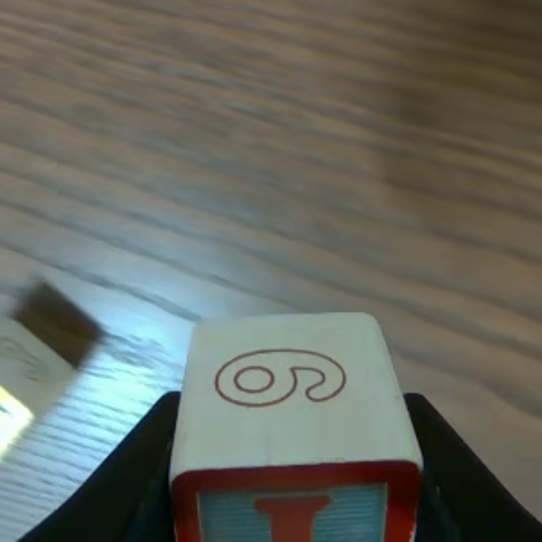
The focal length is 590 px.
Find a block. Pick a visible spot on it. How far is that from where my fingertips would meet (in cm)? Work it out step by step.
Where the fingertips would meet: pixel (286, 425), depth: about 9.5 cm
Block: pixel (297, 458), depth: about 7.0 cm
Ahead = object depth - fingertip depth = 7.0 - 9.5 = -2.5 cm
Right of the fingertips: about 0.2 cm
Down from the fingertips: about -0.5 cm
Distance = sqrt(ahead^2 + right^2 + down^2) = sqrt((-2.5)^2 + 0.2^2 + (-0.5)^2) = 2.6 cm
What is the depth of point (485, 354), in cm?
18.1
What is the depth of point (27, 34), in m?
0.179
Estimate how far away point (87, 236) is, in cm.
18.6
